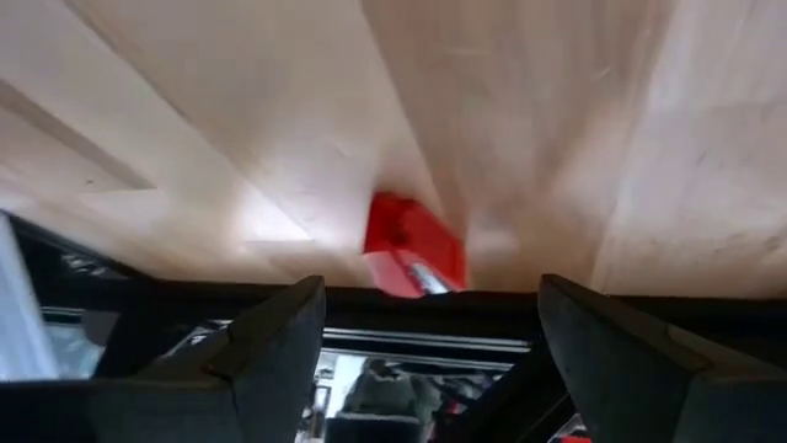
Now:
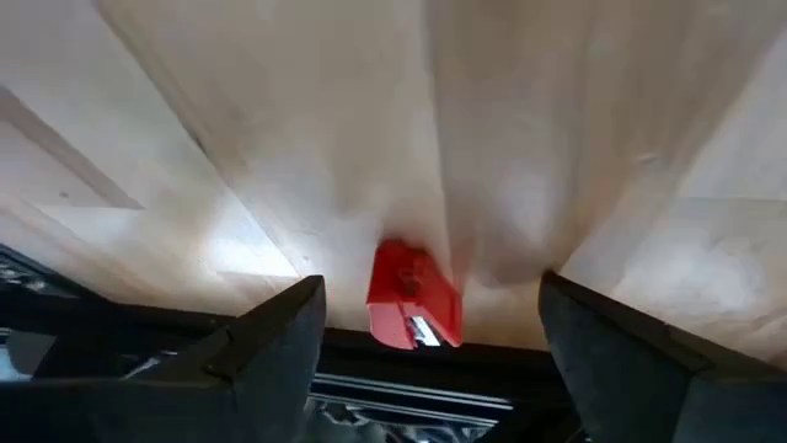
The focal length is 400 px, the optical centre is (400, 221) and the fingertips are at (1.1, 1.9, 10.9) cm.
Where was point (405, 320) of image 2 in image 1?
[404, 269]
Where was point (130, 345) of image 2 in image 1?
[181, 317]
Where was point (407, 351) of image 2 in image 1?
[416, 300]
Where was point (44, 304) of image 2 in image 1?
[106, 287]
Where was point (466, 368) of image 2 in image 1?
[481, 313]
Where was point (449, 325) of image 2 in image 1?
[450, 271]
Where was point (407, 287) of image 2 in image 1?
[403, 237]
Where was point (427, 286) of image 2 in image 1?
[421, 234]
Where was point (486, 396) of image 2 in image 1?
[504, 340]
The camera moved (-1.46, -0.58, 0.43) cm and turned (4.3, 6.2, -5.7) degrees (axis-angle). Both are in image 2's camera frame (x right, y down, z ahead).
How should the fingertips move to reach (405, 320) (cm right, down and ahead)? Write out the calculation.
Match in image 1: (404, 269)
Lens distortion: small
With the camera's turn undone = (404, 269) rotated by (-4.3, -6.2, 5.7) degrees = (354, 298)
Disparity in x = 354 - 405 = -51 px
Pixels from centre = 354 - 400 = -46 px
Depth = (focal length * move right - pixels from centre * move ahead) / disparity = (400 * (-1.46) - (-46) * 0.43) / (-51) = (-584 - (-19.78)) / (-51) = -564.22 / (-51) = 11.1 cm
Right of the camera = (x - centre x) * depth / focal length = (405 - 400) * 11.1 / 400 = 0.1 cm
Down from the camera = (y - centre y) * depth / focal length = (320 - 221) * 11.1 / 400 = 2.7 cm
Offset = (right, down, depth) - fingertips = (0.1, 2.7, 11.1) - (1.1, 1.9, 10.9) = (-1.0, 0.8, 0.2) cm
Between the fingers? yes
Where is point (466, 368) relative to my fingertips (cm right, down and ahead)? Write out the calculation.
Match in image 1: (481, 313)
Lens distortion: small
With the camera's turn undone = (481, 313) rotated by (-4.3, -6.2, 5.7) degrees = (427, 349)
Disparity in x = 427 - 466 = -39 px
Pixels from centre = 427 - 400 = 27 px
Depth = (focal length * move right - pixels from centre * move ahead) / disparity = (400 * (-1.46) - 27 * 0.43) / (-39) = (-584 - 11.61) / (-39) = -595.61 / (-39) = 15.3 cm
Right of the camera = (x - centre x) * depth / focal length = (466 - 400) * 15.3 / 400 = 2.5 cm
Down from the camera = (y - centre y) * depth / focal length = (368 - 221) * 15.3 / 400 = 5.6 cm
Offset = (right, down, depth) - fingertips = (2.5, 5.6, 15.3) - (1.1, 1.9, 10.9) = (1.4, 3.7, 4.4) cm
Between the fingers? no
